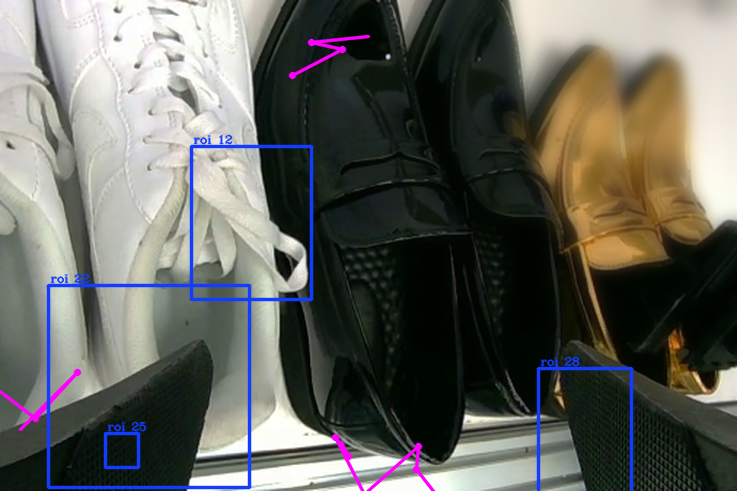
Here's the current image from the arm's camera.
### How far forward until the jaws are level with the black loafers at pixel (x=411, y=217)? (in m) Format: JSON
{"answer_m": 0.132}

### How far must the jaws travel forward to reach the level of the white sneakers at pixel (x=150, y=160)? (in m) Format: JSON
{"answer_m": 0.090}

